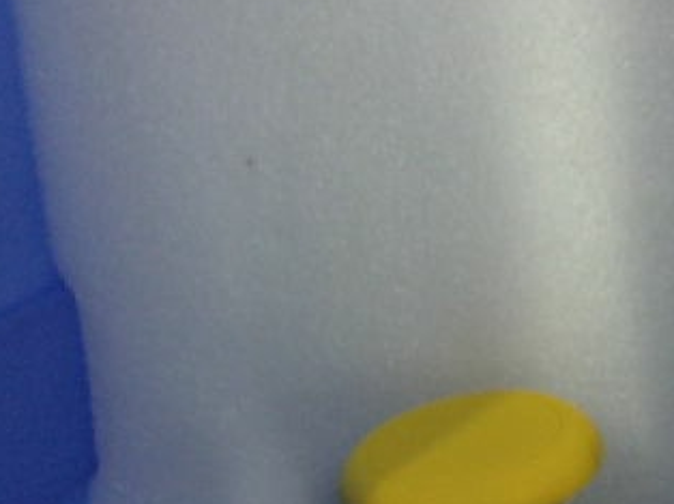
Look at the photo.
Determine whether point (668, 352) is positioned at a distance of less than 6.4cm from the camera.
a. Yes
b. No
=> b
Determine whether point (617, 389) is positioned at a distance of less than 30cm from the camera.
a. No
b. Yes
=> b
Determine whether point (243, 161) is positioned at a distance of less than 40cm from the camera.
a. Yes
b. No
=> a
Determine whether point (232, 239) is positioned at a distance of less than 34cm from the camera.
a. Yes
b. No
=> a
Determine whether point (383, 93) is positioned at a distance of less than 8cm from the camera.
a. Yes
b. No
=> b
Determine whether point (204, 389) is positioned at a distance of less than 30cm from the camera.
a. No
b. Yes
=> b
